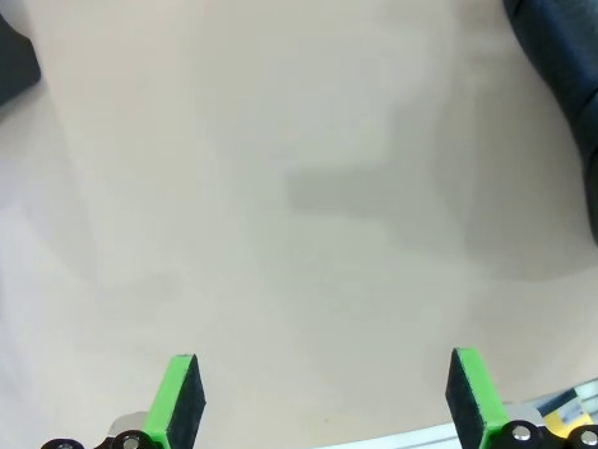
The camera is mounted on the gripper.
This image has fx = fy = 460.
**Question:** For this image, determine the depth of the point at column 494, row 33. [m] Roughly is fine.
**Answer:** 0.26 meters or so.

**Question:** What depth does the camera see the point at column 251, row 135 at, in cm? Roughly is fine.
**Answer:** Maybe 31 centimeters.

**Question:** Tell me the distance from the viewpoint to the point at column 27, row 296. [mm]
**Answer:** It's 400 millimeters away.

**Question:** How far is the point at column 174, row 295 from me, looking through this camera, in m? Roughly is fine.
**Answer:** Depth: 0.37 meters.

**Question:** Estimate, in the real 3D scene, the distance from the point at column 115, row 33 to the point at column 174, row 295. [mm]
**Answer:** The distance is about 210 millimeters.

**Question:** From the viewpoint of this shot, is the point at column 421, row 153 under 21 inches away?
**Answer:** yes

